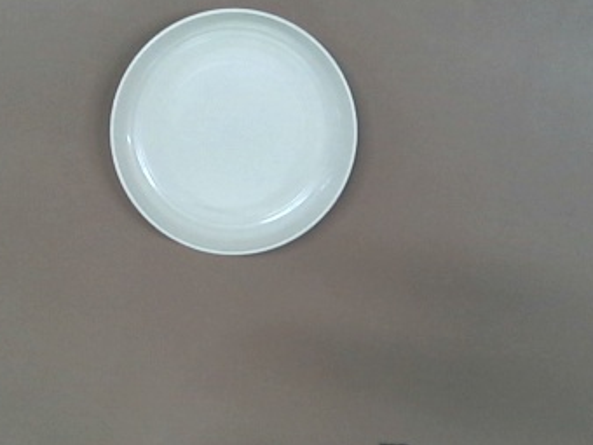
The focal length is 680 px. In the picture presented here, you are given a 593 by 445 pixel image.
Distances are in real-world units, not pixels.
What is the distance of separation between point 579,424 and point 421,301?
201 mm

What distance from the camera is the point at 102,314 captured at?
1.955ft

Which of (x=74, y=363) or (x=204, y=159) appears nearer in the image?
(x=204, y=159)

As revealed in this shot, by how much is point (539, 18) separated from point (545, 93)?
6.1 cm

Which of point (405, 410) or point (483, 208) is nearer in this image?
point (483, 208)

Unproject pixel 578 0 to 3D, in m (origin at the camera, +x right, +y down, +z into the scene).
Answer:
(0.223, -0.177, 0.557)

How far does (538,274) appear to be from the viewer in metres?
0.618

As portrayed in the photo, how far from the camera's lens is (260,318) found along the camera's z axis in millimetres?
609

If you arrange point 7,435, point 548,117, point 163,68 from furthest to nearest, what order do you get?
point 7,435 → point 548,117 → point 163,68

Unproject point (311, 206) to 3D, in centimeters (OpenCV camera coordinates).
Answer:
(1.1, -1.3, 57.2)

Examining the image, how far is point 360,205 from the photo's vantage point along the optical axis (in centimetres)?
58.8

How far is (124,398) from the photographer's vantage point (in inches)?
24.40

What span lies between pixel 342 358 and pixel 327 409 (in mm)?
53

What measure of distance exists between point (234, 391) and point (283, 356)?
0.057 meters

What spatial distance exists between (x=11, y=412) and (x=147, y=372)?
0.138 meters

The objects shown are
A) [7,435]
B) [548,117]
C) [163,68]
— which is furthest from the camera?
[7,435]

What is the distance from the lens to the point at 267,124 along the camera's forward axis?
1.831 feet

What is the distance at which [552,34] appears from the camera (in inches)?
22.13

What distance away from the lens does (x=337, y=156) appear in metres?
0.563

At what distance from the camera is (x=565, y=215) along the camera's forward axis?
60.5 cm

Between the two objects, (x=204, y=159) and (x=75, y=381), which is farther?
(x=75, y=381)

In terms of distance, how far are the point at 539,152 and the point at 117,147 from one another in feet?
1.159

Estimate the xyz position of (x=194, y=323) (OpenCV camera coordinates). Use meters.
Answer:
(-0.093, 0.091, 0.605)
